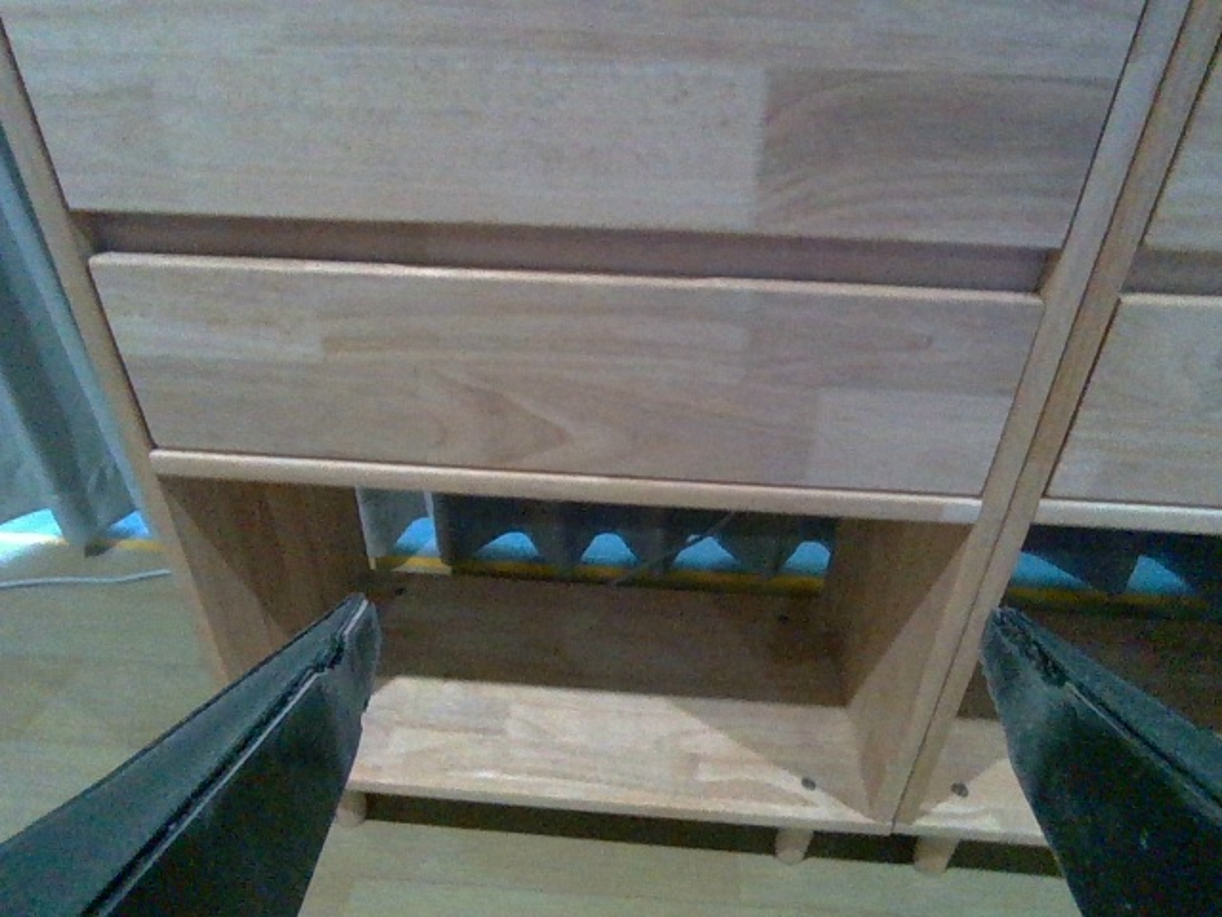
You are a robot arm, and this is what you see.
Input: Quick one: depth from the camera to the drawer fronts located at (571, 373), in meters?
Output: It's about 0.421 m away.
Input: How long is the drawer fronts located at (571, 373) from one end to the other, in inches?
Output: It's 19.8 in long.
